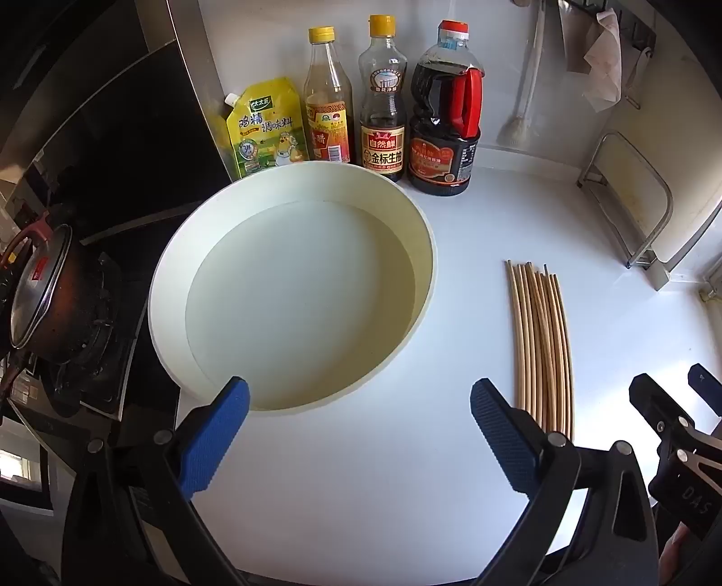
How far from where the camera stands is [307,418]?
0.240m

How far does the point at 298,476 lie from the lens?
212 millimetres

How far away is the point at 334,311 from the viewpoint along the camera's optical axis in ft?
0.875

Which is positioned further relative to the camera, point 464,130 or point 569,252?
point 569,252

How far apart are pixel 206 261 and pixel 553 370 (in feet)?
1.405

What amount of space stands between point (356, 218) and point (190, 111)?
286mm

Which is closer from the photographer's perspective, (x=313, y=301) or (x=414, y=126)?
(x=313, y=301)

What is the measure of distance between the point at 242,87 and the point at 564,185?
603mm

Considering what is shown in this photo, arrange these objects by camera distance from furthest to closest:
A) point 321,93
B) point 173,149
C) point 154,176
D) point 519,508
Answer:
point 154,176, point 173,149, point 321,93, point 519,508

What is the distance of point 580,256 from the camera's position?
1.044 feet

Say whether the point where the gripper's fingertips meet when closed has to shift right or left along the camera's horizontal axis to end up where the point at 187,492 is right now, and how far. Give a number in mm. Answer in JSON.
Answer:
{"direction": "left", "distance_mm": 48}

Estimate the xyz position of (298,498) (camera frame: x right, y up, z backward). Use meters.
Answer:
(-0.056, -0.178, -0.200)

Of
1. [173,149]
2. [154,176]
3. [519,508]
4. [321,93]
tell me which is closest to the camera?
[519,508]

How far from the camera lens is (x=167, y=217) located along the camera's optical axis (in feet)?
1.339

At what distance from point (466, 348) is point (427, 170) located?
24.6 centimetres

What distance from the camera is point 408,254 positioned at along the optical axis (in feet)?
0.970

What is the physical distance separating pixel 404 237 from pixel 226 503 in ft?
1.105

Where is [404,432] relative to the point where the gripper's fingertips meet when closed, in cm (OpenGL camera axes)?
(4.1, -8.4, -9.9)

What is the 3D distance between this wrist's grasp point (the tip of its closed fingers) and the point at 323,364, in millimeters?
118

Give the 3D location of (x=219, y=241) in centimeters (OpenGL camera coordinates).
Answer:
(-18.6, 8.0, -32.4)

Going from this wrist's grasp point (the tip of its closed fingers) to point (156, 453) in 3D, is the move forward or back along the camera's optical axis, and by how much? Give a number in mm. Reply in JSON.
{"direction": "back", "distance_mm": 76}

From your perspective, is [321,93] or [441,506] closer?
[441,506]

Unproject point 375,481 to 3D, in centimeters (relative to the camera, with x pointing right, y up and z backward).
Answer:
(1.3, -15.9, -20.8)

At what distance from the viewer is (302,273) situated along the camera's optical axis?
291 millimetres

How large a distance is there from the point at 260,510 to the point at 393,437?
0.148 metres

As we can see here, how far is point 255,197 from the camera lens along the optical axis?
1.064 ft

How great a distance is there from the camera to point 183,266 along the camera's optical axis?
0.279 metres
